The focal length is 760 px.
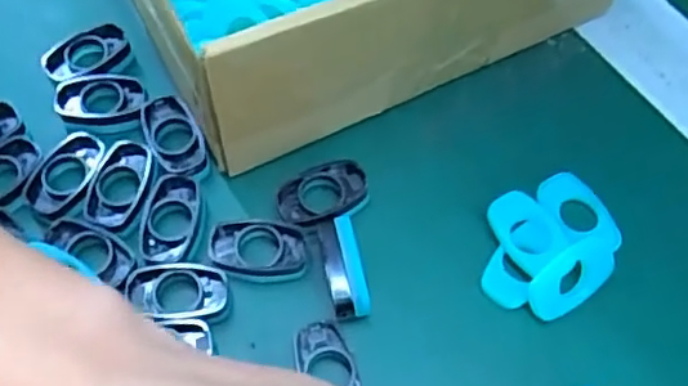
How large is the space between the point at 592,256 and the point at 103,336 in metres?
0.15

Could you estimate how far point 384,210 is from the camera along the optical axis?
0.27 metres

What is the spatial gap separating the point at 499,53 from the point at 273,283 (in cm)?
12.2

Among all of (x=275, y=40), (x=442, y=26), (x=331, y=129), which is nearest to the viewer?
(x=275, y=40)

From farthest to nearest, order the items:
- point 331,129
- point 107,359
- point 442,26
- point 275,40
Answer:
point 331,129
point 442,26
point 275,40
point 107,359

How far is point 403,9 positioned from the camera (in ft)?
0.74

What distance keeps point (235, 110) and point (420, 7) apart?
2.55 inches

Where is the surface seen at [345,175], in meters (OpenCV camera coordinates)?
(0.001, -0.006, 0.262)

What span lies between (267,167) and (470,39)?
0.277 feet

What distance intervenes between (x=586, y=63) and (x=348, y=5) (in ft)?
0.39

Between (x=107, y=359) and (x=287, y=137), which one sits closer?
(x=107, y=359)

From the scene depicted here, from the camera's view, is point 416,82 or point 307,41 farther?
point 416,82

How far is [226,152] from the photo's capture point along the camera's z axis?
250 mm

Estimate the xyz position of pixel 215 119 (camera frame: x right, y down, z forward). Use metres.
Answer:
(-0.040, -0.023, 0.233)

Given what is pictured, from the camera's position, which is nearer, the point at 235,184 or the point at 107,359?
the point at 107,359

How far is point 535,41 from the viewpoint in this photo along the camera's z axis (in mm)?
293

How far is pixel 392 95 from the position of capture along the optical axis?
0.888 ft

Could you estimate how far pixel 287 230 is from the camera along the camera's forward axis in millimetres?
250

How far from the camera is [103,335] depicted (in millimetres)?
174

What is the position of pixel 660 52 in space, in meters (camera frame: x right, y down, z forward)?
(0.124, -0.055, 0.299)

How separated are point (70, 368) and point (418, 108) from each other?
0.17m

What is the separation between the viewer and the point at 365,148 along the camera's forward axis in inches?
10.77

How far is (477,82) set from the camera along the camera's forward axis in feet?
0.95
